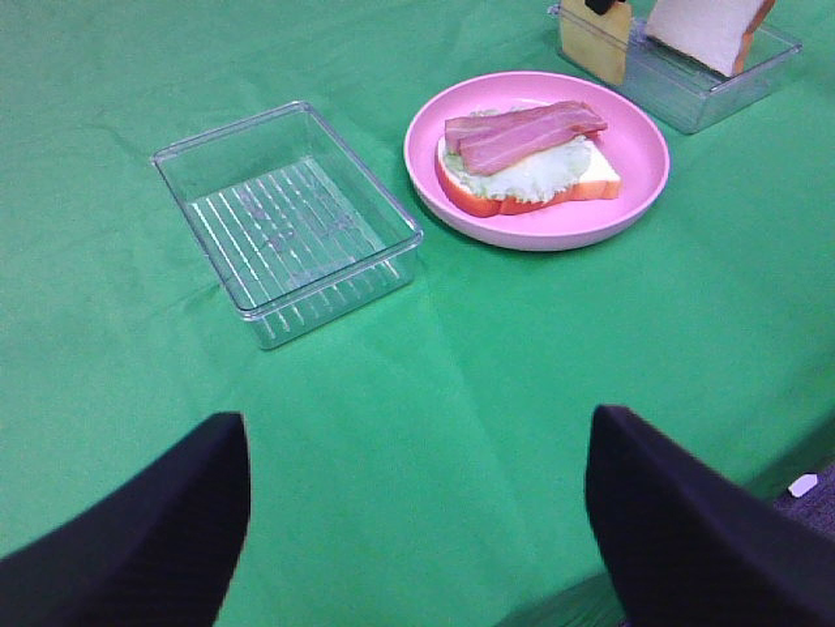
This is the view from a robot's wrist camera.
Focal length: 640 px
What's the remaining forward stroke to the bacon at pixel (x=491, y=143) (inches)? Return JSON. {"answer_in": 17}
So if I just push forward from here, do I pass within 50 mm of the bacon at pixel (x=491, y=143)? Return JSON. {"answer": false}
